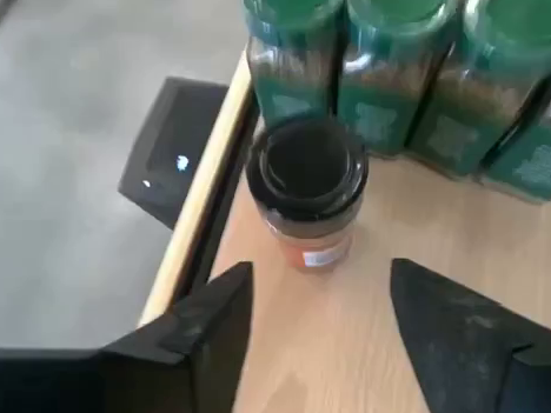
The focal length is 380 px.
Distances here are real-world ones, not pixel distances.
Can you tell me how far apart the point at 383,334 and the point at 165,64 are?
1.401 m

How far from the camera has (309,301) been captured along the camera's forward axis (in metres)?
0.218

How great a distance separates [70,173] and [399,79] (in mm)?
1344

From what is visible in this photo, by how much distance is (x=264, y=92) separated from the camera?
0.201 meters

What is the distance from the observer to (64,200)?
1257 mm

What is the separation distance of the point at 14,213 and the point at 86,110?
42.1 centimetres

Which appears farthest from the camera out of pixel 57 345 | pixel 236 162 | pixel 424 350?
pixel 57 345

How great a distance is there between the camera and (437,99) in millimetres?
175

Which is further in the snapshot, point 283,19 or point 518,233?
point 518,233

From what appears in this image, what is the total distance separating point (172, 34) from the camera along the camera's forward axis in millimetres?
1440

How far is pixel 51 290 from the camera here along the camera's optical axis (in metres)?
1.164

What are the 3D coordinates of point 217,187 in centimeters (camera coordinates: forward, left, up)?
(28.6, 4.3, 1.4)

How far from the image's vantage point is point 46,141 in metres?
1.344

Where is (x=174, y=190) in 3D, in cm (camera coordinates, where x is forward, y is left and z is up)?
(61.9, 16.1, 2.7)

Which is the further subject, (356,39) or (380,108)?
(380,108)

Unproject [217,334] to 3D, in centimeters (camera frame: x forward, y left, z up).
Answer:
(6.5, 1.0, -2.2)

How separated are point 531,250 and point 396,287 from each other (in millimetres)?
160

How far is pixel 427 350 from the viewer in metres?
0.082

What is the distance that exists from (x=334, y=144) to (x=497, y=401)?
91 mm

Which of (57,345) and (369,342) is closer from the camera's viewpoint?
(369,342)

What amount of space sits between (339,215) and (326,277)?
99 mm

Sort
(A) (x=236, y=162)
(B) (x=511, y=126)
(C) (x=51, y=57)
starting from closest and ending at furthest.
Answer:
(B) (x=511, y=126) → (A) (x=236, y=162) → (C) (x=51, y=57)

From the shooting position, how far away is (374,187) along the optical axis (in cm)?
23.6
